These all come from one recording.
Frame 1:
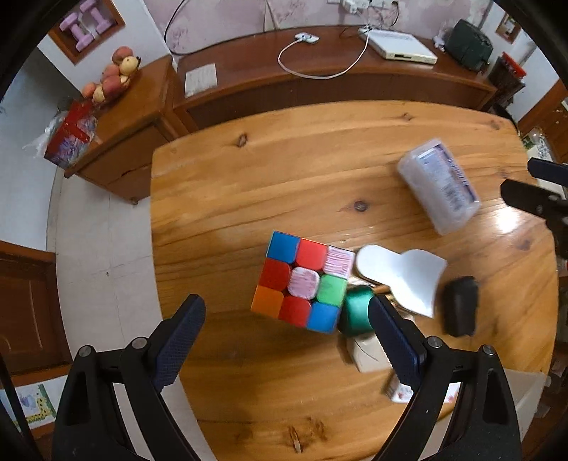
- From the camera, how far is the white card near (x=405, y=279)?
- approx. 15.8 cm
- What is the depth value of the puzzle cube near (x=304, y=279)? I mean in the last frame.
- approx. 13.0 cm
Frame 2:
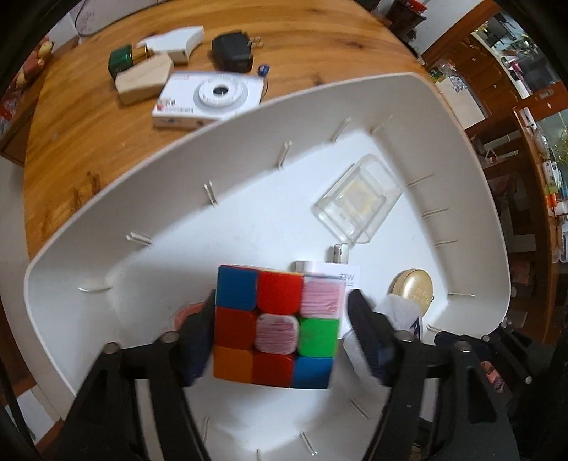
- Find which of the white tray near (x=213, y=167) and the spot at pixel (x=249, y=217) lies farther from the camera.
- the spot at pixel (x=249, y=217)
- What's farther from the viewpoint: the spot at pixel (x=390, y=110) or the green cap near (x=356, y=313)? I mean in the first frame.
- the spot at pixel (x=390, y=110)
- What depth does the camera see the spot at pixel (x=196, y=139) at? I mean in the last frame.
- approx. 8.5 cm
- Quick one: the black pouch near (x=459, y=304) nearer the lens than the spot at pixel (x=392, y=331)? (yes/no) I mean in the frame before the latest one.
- no
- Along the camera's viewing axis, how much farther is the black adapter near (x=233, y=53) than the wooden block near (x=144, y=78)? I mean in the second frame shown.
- approx. 2.2 cm
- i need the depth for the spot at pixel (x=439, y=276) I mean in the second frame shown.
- approx. 20.8 cm
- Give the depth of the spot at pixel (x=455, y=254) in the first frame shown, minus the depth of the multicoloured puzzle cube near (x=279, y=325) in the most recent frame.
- 9.2 cm
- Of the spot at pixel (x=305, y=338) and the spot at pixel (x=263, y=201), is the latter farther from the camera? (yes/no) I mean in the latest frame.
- yes
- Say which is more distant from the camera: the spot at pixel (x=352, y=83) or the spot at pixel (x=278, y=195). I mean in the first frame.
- the spot at pixel (x=352, y=83)
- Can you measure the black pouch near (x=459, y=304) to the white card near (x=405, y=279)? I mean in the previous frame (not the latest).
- approx. 7.1 cm
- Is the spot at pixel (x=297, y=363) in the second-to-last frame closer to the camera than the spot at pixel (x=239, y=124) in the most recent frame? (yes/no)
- no
